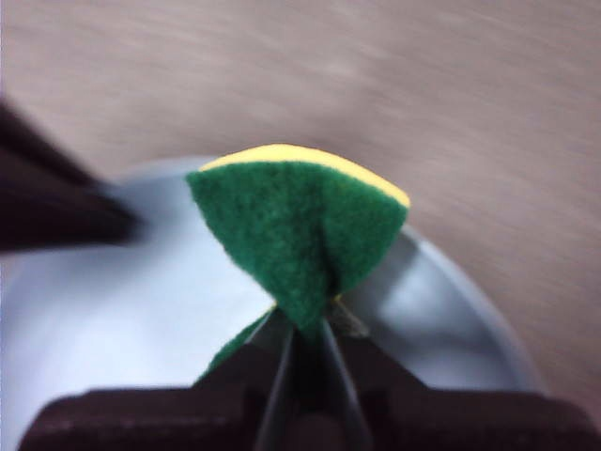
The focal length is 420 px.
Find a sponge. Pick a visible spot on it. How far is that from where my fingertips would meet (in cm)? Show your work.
Where the fingertips would meet: pixel (307, 306), depth ≈ 13.4 cm
Sponge: pixel (301, 216), depth ≈ 11.1 cm
Forward = object depth - fingertip depth = 11.1 - 13.4 = -2.3 cm
Right of the fingertips ≈ -0.1 cm
Down from the fingertips ≈ -2.8 cm
Total distance = √(forward² + right² + down²) = √((-2.3)² + (-0.1)² + (-2.8)²) = 3.6 cm
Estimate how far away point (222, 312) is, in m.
0.230
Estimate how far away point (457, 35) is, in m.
0.391
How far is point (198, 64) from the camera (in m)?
0.403
